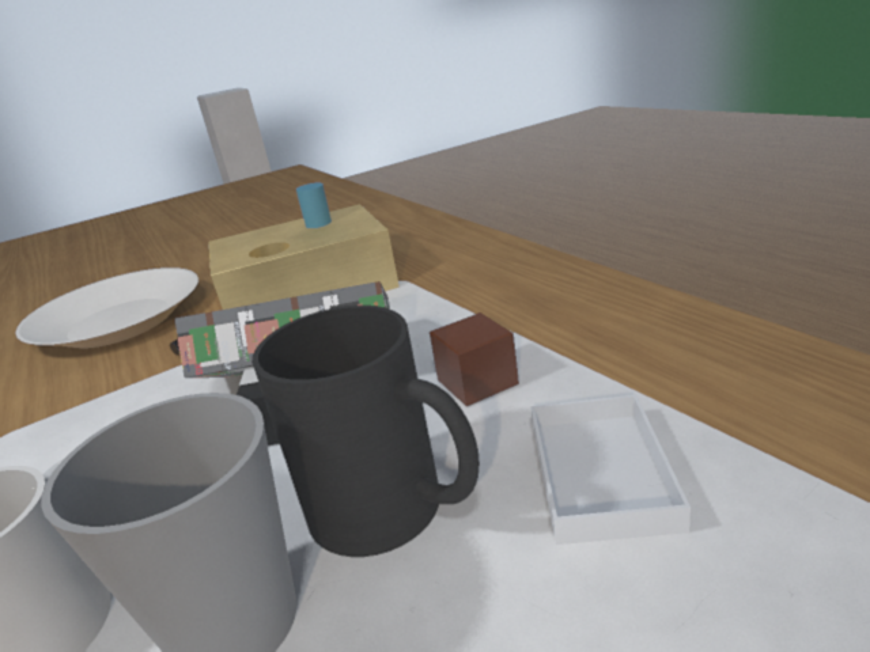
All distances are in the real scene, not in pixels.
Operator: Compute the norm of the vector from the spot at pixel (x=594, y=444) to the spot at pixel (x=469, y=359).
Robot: 9.5 centimeters
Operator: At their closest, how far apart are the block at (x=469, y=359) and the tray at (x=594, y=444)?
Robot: 4.5 centimeters
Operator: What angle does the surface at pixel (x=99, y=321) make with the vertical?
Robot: 90 deg
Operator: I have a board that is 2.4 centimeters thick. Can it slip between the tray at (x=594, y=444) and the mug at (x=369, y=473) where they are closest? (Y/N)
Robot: Y
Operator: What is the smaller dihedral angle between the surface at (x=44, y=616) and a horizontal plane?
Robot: 90 deg
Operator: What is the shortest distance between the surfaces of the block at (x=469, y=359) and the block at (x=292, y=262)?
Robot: 18.3 centimeters
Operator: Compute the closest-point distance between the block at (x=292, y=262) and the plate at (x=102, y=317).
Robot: 2.3 centimeters
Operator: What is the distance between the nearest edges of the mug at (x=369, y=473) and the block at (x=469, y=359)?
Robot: 6.0 centimeters
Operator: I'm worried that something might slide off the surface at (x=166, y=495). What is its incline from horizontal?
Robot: 83 deg
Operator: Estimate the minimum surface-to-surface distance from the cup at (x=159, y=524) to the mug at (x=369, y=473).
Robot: 1.1 centimeters
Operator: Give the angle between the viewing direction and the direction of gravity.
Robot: 63 deg
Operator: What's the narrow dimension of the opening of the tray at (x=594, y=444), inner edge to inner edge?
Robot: 6.0 centimeters
